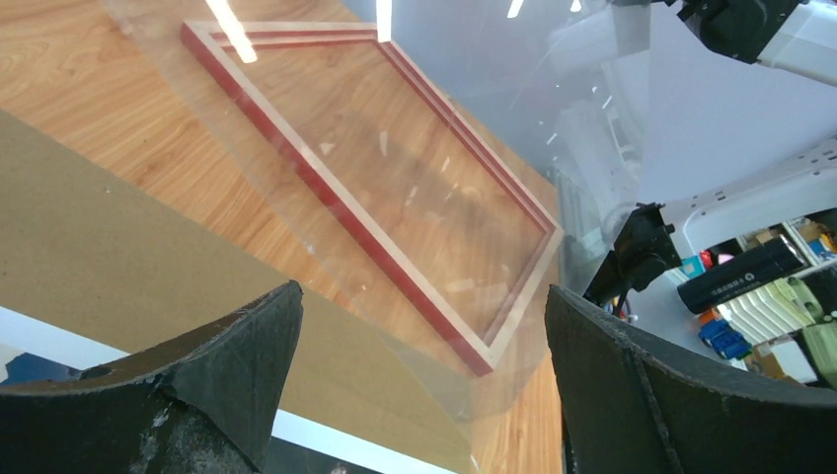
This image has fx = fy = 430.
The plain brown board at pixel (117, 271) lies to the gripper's left.
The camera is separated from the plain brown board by 24.1 cm.
